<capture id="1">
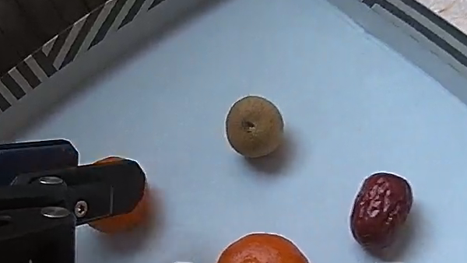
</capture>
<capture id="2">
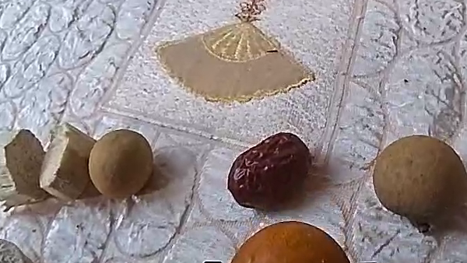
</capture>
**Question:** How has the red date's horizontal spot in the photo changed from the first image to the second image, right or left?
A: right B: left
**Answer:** B

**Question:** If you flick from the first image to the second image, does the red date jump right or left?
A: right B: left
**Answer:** B

